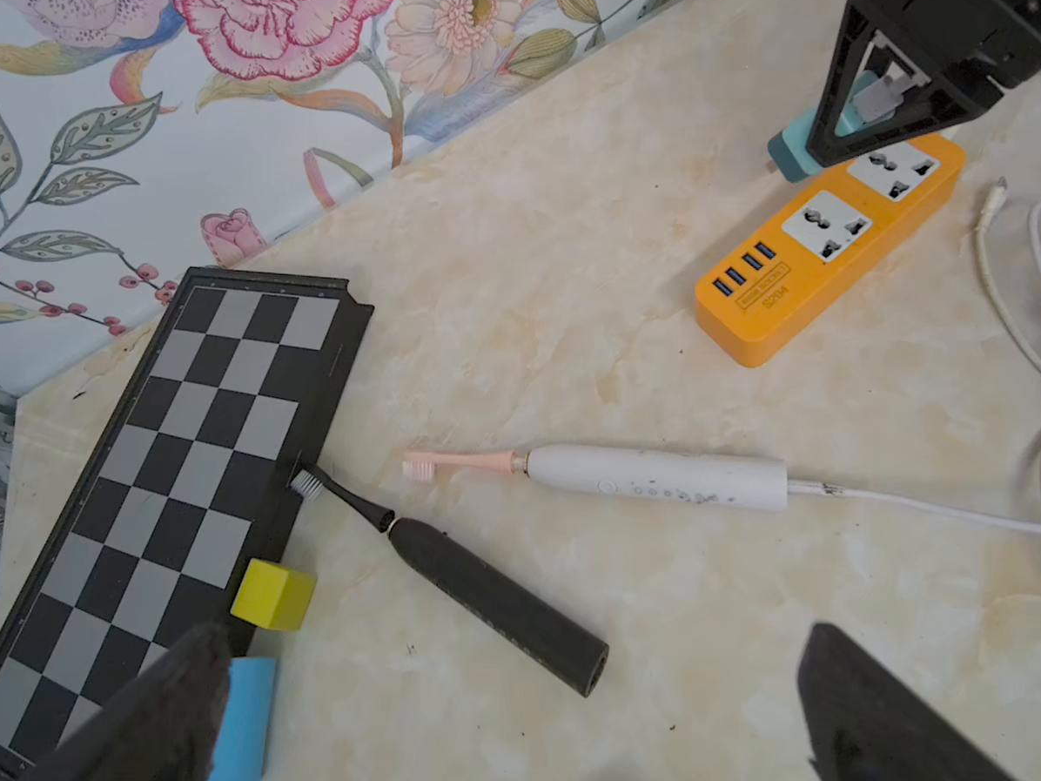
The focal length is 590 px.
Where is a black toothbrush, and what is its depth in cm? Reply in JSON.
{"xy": [510, 609], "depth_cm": 29.6}
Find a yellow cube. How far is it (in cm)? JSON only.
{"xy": [272, 601], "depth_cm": 32.9}
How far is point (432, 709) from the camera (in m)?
0.31
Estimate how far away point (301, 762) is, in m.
0.32
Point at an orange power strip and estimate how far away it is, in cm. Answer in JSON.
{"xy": [858, 209], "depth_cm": 31.9}
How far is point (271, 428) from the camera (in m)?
0.37
